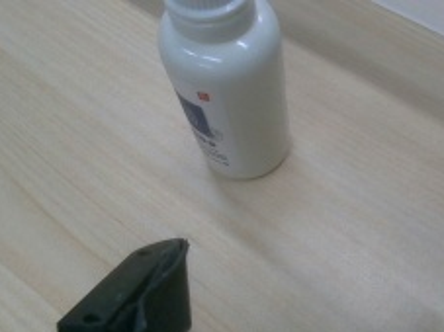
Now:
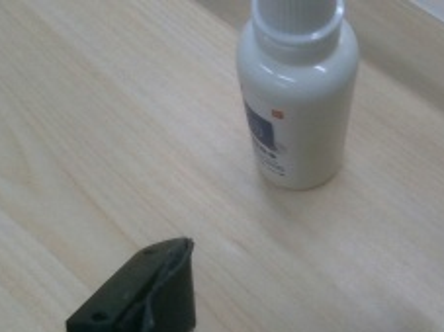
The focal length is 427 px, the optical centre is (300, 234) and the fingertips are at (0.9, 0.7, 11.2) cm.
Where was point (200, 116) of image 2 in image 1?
[148, 116]
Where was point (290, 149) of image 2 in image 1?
[226, 134]
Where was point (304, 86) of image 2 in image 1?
[229, 64]
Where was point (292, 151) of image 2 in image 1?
[229, 136]
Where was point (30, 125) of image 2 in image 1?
out of view
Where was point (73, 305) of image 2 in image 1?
[24, 313]
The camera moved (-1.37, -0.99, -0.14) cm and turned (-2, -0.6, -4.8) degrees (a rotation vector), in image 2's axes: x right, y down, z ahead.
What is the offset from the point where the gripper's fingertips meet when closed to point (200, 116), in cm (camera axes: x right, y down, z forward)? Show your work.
In image 1: (148, 116)
Lens distortion: small
Corrected for the turn = (148, 116) rotated by (2, 0.6, 4.8) degrees = (162, 88)
Disparity in x = 162 - 200 = -38 px
Pixels from centre = 162 - 300 = -138 px
Depth = (focal length × move right - pixels from centre × move ahead) / disparity = (427 × (-1.37) - (-138) × (-0.14)) / (-38) = (-584.99 - 19.32) / (-38) = -604.31 / (-38) = 15.9 cm
Right of the camera = (x - centre x) × depth / focal length = (200 - 300) × 15.9 / 427 = -3.7 cm
Down from the camera = (y - centre y) × depth / focal length = (116 - 234) × 15.9 / 427 = -4.4 cm
From the fingertips = (right, down, depth) - fingertips = (-3.7, -4.4, 15.9) - (0.9, 0.7, 11.2) = (-4.6, -5.1, 4.7) cm
Is that point where the fingertips would close? no
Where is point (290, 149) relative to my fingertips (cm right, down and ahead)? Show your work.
In image 1: (226, 134)
Lens distortion: small
Corrected for the turn = (226, 134) rotated by (2, 0.6, 4.8) degrees = (239, 113)
Disparity in x = 239 - 290 = -51 px
Pixels from centre = 239 - 300 = -61 px
Depth = (focal length × move right - pixels from centre × move ahead) / disparity = (427 × (-1.37) - (-61) × (-0.14)) / (-51) = (-584.99 - 8.54) / (-51) = -593.53 / (-51) = 11.6 cm
Right of the camera = (x - centre x) × depth / focal length = (290 - 300) × 11.6 / 427 = -0.3 cm
Down from the camera = (y - centre y) × depth / focal length = (149 - 234) × 11.6 / 427 = -2.3 cm
From the fingertips = (right, down, depth) - fingertips = (-0.3, -2.3, 11.6) - (0.9, 0.7, 11.2) = (-1.2, -3.0, 0.4) cm
Is that point where the fingertips would close? no
